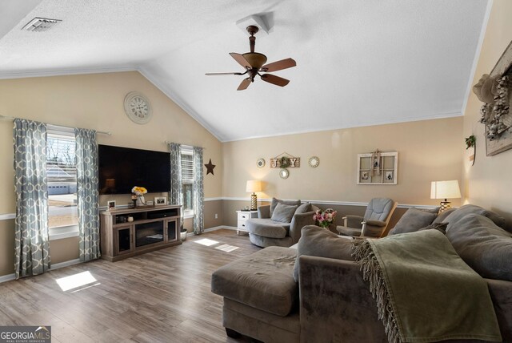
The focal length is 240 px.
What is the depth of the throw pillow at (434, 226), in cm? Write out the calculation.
Edges: (418, 229), (445, 233)
True size: about 20.6 cm
Size in pixels = sqrt((445 - 418)^2 + (233 - 229)^2) = 27 px
Distance = focal length * true size / size in pixels = 240 * 20.6 / 27 = 183.1 cm
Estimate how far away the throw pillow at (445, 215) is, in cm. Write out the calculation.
Edges: (434, 223), (452, 207)
True size: about 25.6 cm
Size in pixels = sqrt((452 - 434)^2 + (223 - 207)^2) = 24 px
Distance = focal length * true size / size in pixels = 240 * 25.6 / 24 = 256.0 cm
